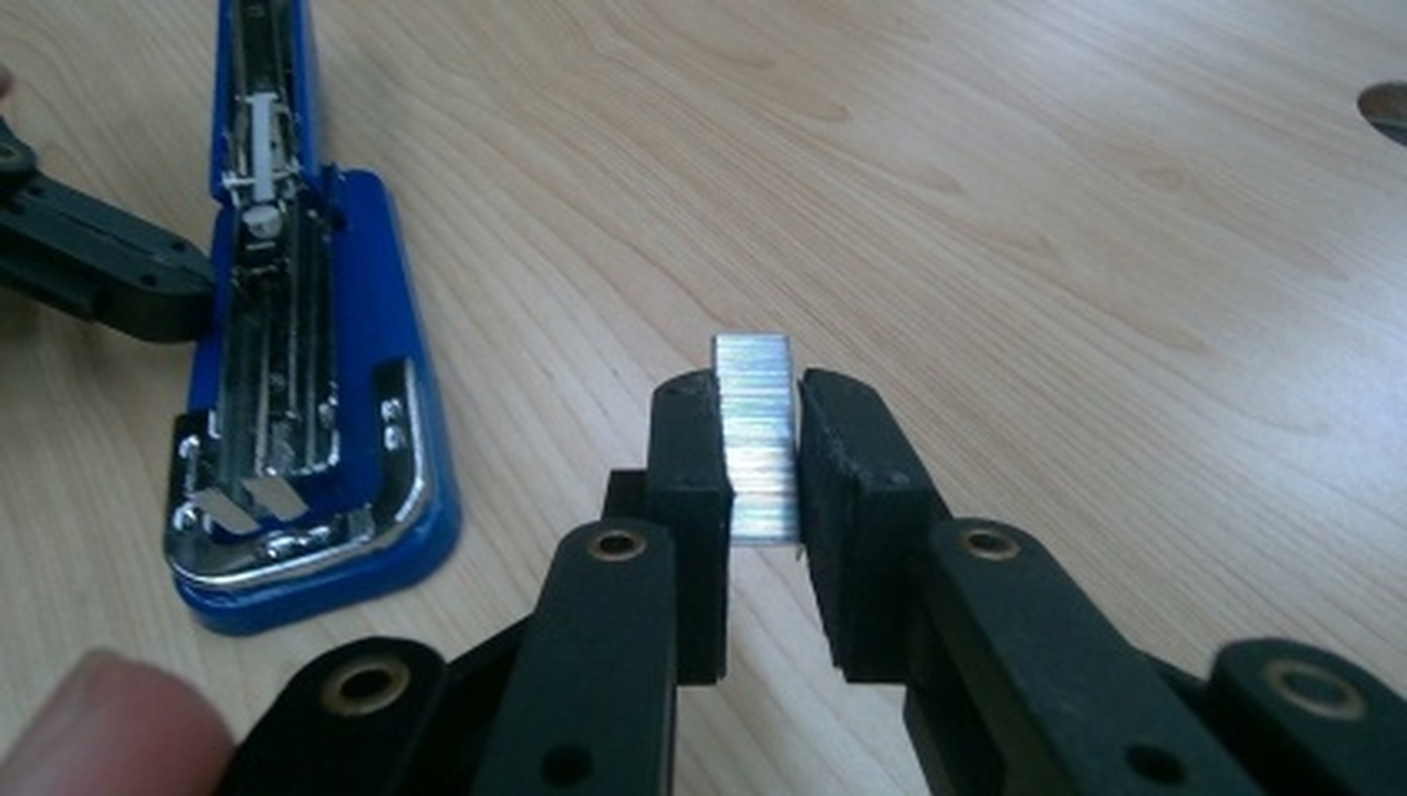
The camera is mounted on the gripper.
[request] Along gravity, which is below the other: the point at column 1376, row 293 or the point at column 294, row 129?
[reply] It's the point at column 1376, row 293.
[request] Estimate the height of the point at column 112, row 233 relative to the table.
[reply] It's 41 millimetres up.
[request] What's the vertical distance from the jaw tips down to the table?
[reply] The drop is 53 millimetres.
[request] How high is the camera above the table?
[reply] The camera is at 150 millimetres.
